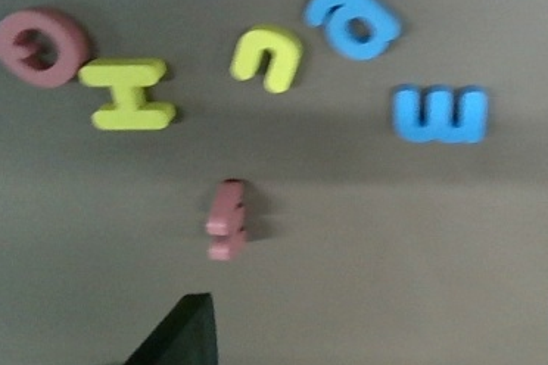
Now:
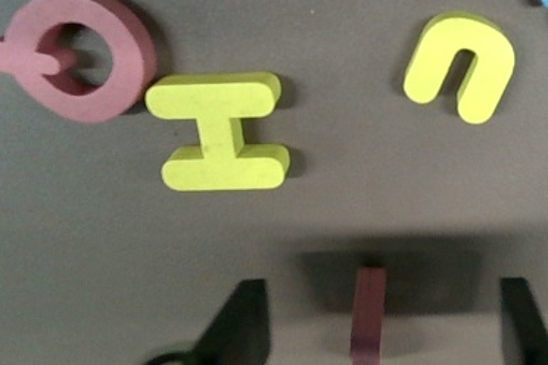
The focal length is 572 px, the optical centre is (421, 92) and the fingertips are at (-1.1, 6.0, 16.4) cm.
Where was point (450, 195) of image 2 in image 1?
[271, 135]
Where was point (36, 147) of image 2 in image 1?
[15, 102]
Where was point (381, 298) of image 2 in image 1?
[236, 199]
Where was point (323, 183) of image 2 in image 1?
[193, 126]
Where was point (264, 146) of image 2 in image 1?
[155, 103]
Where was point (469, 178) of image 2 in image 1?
[282, 126]
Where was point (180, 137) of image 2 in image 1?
[103, 97]
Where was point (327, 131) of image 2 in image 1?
[194, 95]
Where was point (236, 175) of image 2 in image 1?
[138, 121]
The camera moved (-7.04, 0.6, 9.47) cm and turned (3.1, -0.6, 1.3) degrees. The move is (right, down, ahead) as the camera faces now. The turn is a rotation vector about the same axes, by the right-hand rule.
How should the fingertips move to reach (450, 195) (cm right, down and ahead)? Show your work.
Same point in image 1: (271, 135)
Lens distortion: small
Without the rotation = (271, 135) rotated by (-3.1, 0.6, -1.3) degrees = (278, 169)
Disparity in x = 278 - 450 = -172 px
Pixels from centre = 278 - 421 = -143 px
Depth = (focal length * move right - pixels from centre * move ahead) / disparity = (572 * (-7.04) - (-143) * 9.47) / (-172) = (-4026.88 - (-1354.21)) / (-172) = -2672.67 / (-172) = 15.5 cm
Right of the camera = (x - centre x) * depth / focal length = (450 - 421) * 15.5 / 572 = 0.8 cm
Down from the camera = (y - centre y) * depth / focal length = (195 - 92) * 15.5 / 572 = 2.8 cm
Offset = (right, down, depth) - fingertips = (0.8, 2.8, 15.5) - (-1.1, 6.0, 16.4) = (1.9, -3.2, -0.9) cm
Between the fingers? no
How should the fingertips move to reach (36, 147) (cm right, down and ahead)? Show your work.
Same point in image 1: (15, 102)
Lens distortion: small, but the point shifts too little to triangulate reliably
Depth: about 15.2 cm
Right of the camera: about -10.4 cm
Down from the camera: about 1.5 cm
Offset = (right, down, depth) - fingertips = (-10.4, 1.5, 15.2) - (-1.1, 6.0, 16.4) = (-9.3, -4.5, -1.2) cm
Between the fingers? no
